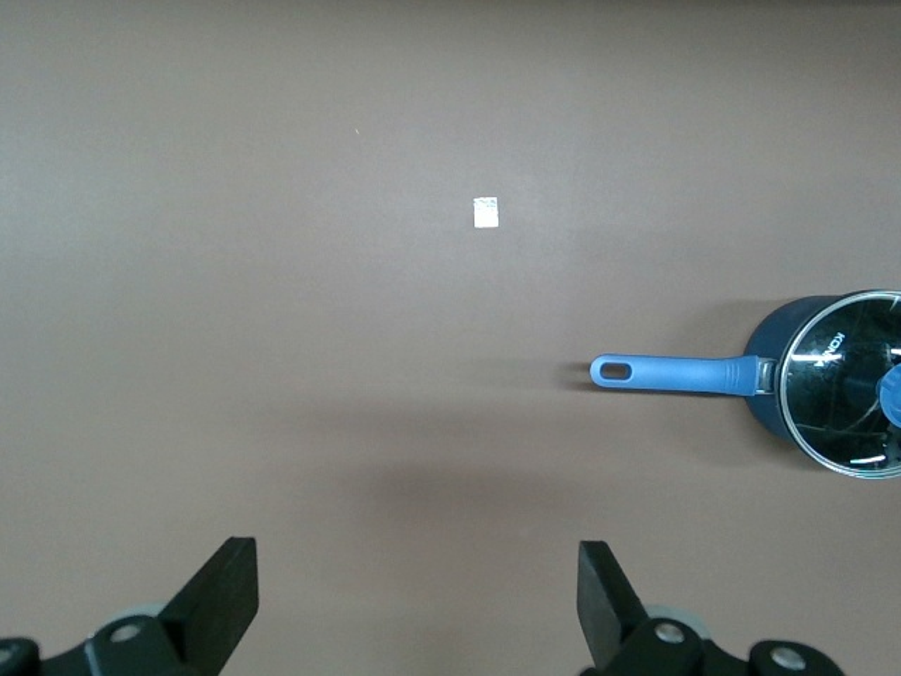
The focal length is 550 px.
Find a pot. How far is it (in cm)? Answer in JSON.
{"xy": [818, 369], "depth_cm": 49.2}
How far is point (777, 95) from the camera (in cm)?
54.8
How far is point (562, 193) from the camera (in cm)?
56.6
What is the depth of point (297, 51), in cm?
56.2
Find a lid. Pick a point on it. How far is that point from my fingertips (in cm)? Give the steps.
Where the fingertips would meet: pixel (420, 550), depth ≈ 16.4 cm
Lid: pixel (834, 395), depth ≈ 49.4 cm
Forward = object depth - fingertip depth = 49.4 - 16.4 = 33.0 cm
Right of the fingertips ≈ 35.7 cm
Down from the fingertips ≈ -1.6 cm
Total distance = sqrt(forward^2 + right^2 + down^2) = sqrt(33.0^2 + 35.7^2 + (-1.6)^2) = 48.6 cm
